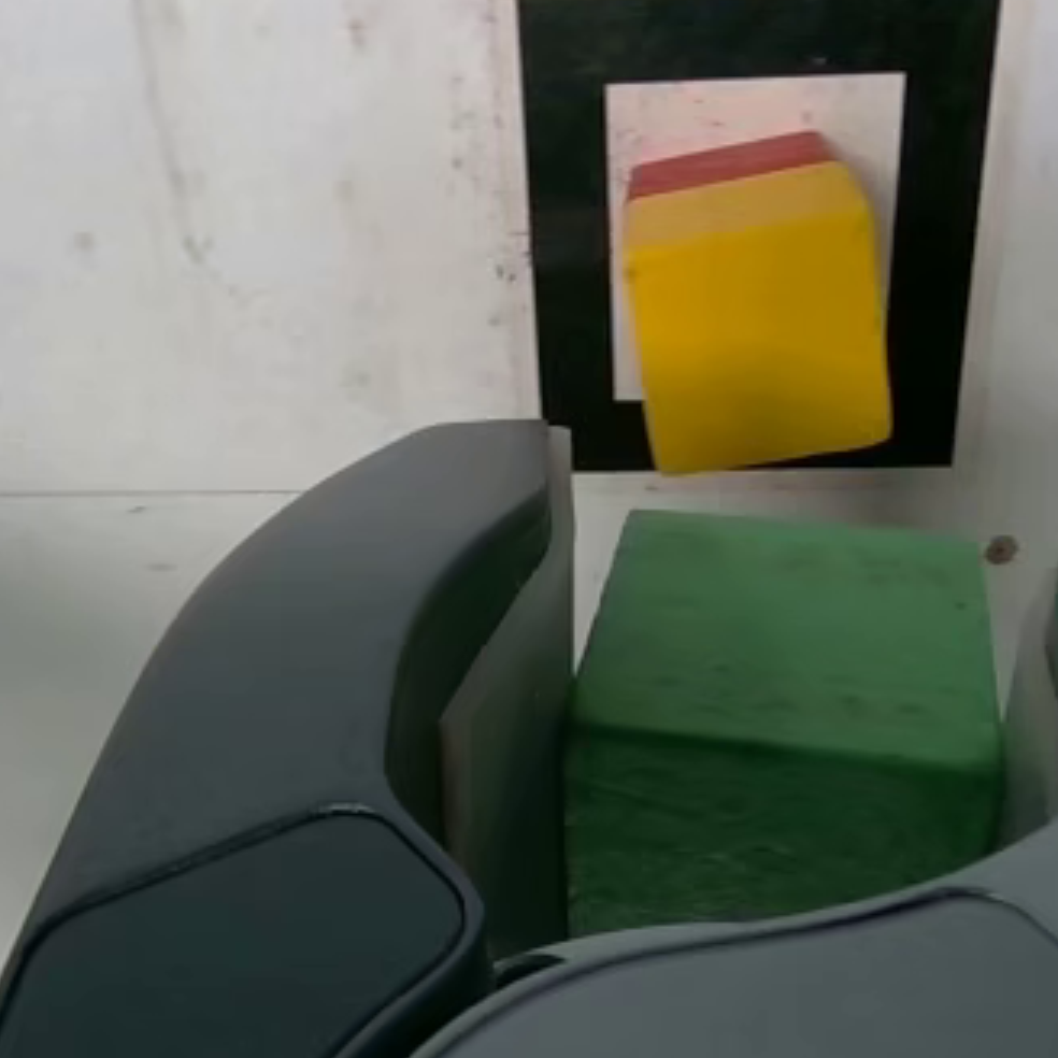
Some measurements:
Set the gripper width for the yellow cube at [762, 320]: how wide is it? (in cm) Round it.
Approximately 4 centimetres
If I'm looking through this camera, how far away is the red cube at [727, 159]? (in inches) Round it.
Approximately 10 inches
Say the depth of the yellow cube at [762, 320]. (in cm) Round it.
Approximately 23 centimetres
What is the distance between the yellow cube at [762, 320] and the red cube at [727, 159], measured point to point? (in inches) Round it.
Approximately 2 inches
